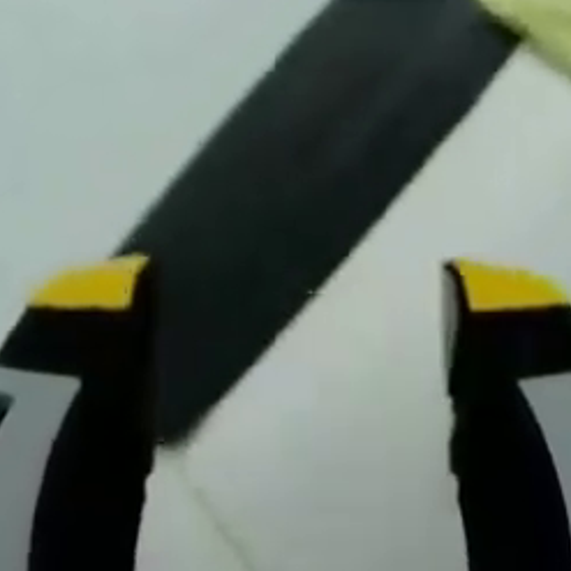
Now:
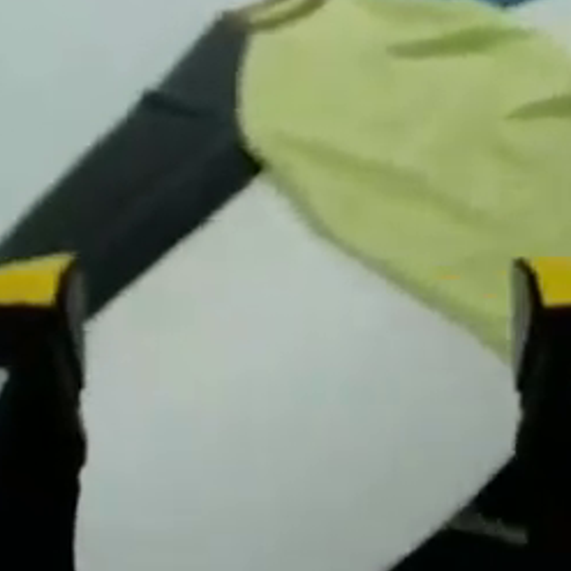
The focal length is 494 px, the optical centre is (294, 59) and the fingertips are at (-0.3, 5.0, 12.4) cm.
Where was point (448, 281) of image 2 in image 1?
out of view
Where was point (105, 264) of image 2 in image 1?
[385, 137]
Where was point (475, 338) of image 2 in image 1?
out of view
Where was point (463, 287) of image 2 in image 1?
out of view
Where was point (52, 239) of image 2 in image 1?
[291, 121]
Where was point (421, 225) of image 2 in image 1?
out of view
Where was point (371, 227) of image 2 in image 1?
out of view
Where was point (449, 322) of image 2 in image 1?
out of view
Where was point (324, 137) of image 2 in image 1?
[568, 8]
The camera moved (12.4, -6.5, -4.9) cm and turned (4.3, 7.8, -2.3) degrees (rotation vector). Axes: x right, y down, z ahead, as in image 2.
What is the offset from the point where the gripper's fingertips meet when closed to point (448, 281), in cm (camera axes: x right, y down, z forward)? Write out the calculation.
Match in image 1: out of view, so can't triangulate
Depth by eye: about 26.7 cm
Right of the camera: about 9.3 cm
Down from the camera: about 13.4 cm
Offset = (right, down, depth) - fingertips = (9.3, 13.4, 26.7) - (-0.3, 5.0, 12.4) = (9.6, 8.4, 14.3) cm
If I closed now, would that point be between the fingertips? no
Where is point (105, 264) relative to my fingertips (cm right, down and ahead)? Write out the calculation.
Match in image 1: (385, 137)
Lens distortion: too large to triangulate
Depth by eye: about 29.1 cm
Right of the camera: about -12.6 cm
Down from the camera: about 13.7 cm
Offset = (right, down, depth) - fingertips = (-12.6, 13.7, 29.1) - (-0.3, 5.0, 12.4) = (-12.3, 8.7, 16.7) cm
If I closed now, would that point be between the fingertips? no
